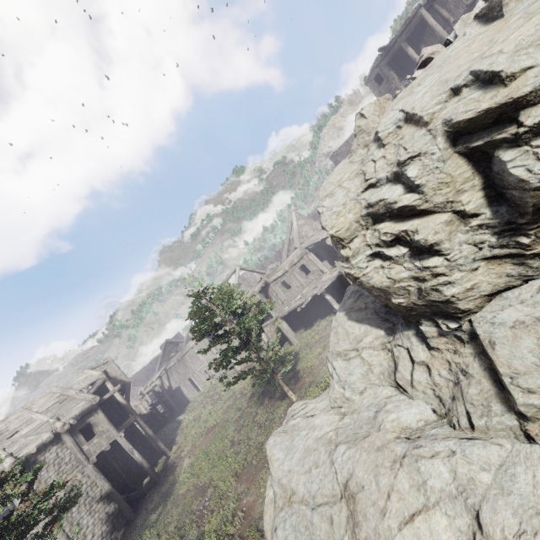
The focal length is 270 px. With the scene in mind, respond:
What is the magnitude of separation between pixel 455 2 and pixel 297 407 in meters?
32.3

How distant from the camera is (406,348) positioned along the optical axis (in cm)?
623

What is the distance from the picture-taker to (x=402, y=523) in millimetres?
4098

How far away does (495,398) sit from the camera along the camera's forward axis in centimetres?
416

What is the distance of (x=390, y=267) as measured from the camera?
555 centimetres

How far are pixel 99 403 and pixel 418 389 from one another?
24285 mm

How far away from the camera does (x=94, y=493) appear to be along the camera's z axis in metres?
16.6

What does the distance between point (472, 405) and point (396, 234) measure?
3116 mm

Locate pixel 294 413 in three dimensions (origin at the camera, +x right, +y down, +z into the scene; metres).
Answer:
(0.83, 4.95, 9.28)

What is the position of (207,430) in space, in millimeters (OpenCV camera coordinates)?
(-4816, 12316, 20688)

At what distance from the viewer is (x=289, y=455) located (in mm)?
7156

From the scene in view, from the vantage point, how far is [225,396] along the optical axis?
80.4 ft

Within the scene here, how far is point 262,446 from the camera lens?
11922mm

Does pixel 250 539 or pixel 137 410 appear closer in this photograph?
pixel 250 539

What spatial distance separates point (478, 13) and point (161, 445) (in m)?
28.8

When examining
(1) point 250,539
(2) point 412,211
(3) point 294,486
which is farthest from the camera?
(1) point 250,539

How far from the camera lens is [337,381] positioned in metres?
7.88

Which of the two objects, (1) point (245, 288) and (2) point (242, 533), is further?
(1) point (245, 288)

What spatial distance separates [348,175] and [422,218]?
221 centimetres

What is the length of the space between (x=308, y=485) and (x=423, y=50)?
9.50 m

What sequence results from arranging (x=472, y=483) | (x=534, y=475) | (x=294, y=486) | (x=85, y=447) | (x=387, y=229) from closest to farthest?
(x=534, y=475), (x=472, y=483), (x=387, y=229), (x=294, y=486), (x=85, y=447)

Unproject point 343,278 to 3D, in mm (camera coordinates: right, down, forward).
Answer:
(6174, 741, 22578)

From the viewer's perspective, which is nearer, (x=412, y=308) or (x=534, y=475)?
(x=534, y=475)
